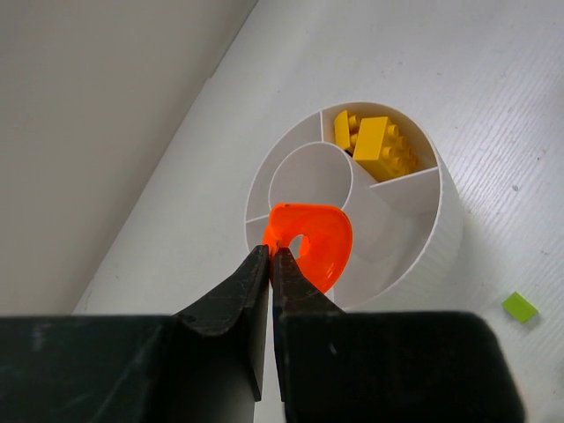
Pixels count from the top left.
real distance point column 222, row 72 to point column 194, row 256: 29.0 centimetres
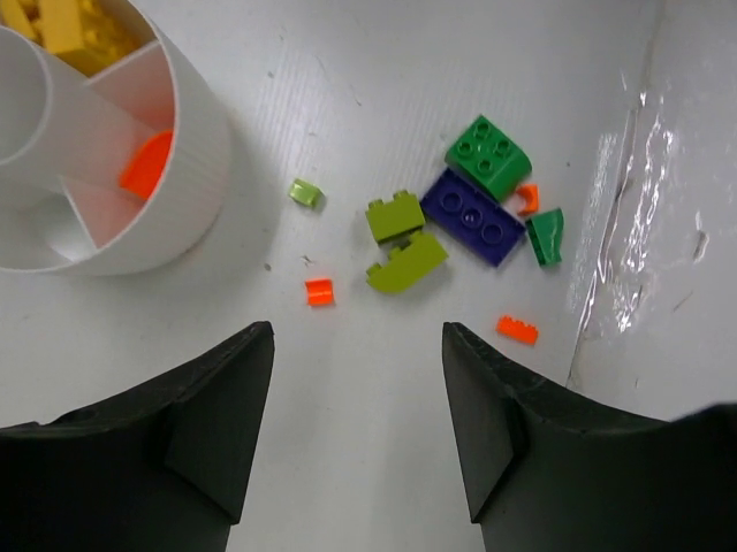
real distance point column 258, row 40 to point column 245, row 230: 12.9 centimetres
